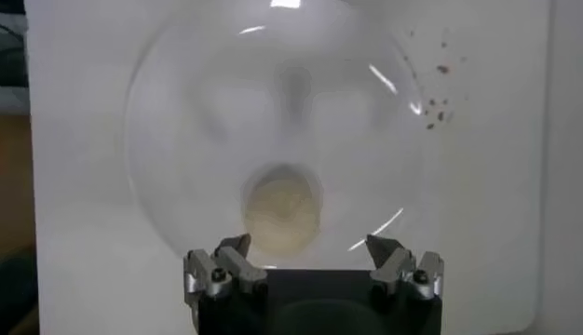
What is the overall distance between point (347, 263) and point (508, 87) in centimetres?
29.7

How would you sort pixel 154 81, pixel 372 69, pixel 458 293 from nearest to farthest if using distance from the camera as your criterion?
pixel 154 81
pixel 372 69
pixel 458 293

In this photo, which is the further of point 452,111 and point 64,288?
point 452,111

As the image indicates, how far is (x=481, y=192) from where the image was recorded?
1.251 feet

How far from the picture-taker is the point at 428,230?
1.224 ft

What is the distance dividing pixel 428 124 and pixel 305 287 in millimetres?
288

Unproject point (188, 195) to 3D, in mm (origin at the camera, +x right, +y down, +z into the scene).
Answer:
(-109, 30, 323)

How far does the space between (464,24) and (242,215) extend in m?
0.346

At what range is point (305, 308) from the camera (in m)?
0.132

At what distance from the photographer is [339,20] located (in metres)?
0.328

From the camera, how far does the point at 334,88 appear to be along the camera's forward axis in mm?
341

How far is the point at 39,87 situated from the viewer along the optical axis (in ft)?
0.982

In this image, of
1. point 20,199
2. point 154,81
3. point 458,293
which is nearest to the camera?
point 154,81

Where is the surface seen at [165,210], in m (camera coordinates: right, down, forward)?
(-0.131, 0.045, 0.318)

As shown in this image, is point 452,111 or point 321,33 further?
point 452,111

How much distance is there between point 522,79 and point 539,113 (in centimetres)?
4.9

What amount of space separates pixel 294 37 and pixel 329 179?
15.9 cm

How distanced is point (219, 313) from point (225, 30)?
27.3cm

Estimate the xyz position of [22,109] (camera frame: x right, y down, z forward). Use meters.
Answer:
(-0.686, -0.148, 0.780)

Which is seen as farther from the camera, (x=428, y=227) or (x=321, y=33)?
(x=428, y=227)

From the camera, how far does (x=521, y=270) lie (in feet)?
1.305

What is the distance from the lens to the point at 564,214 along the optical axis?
15.74 inches

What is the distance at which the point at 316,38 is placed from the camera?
329mm
